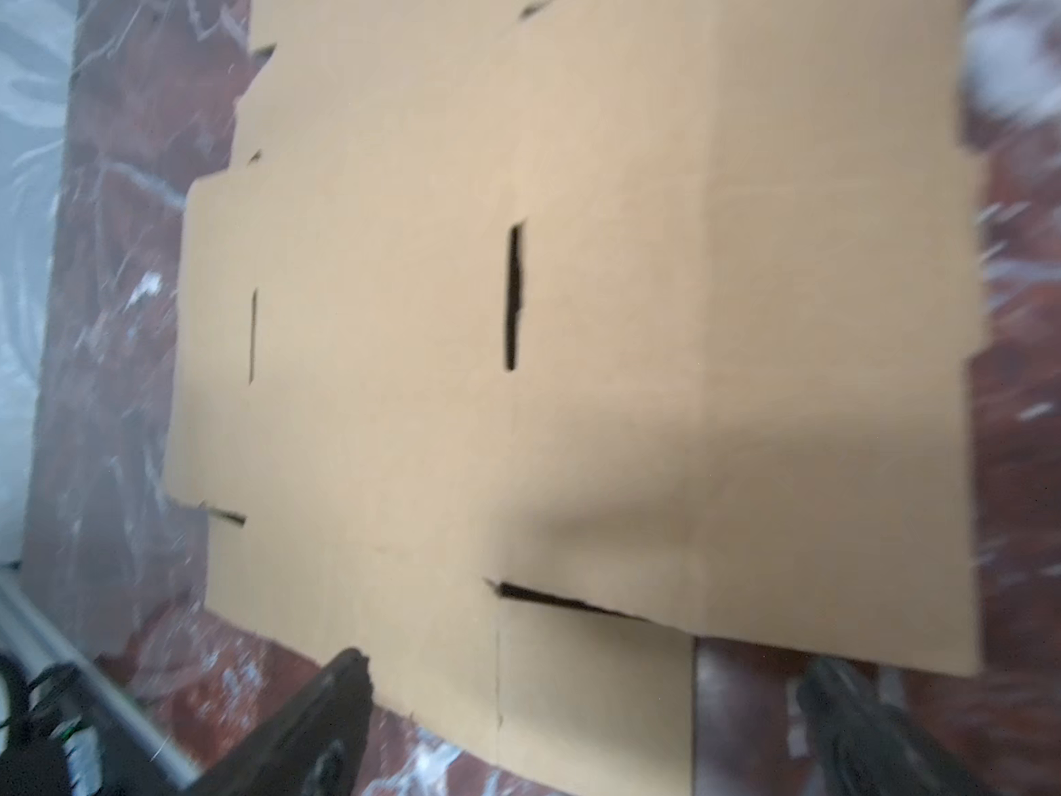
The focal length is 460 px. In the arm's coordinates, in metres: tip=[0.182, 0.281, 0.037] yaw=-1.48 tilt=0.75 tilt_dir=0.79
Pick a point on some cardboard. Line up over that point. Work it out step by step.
Cardboard: pixel (704, 165)
Spot straight below the gripper: (636, 631)
Error right in the picture ≈ 0.022 m
Error up in the picture ≈ 0.107 m
Picture right, in the arm's axes = (cos(yaw), sin(yaw)) = (cos(-1.48), sin(-1.48)) = (0.091, -0.996)
Picture up, in the arm's axes = (-sin(yaw), cos(yaw)) = (0.996, 0.091)
Move = error right · picture right + error up · picture up = 0.022 · (0.091, -0.996) + 0.107 · (0.996, 0.091) = (0.109, -0.012) m
Target = tip + move = (0.182, 0.281) + (0.109, -0.012) = (0.291, 0.269) m
Length of the move = √(0.109² + (-0.012)²) = 0.110 m
Lined up already (within 0.02 m)? 0.110 ≥ 0.02, so no
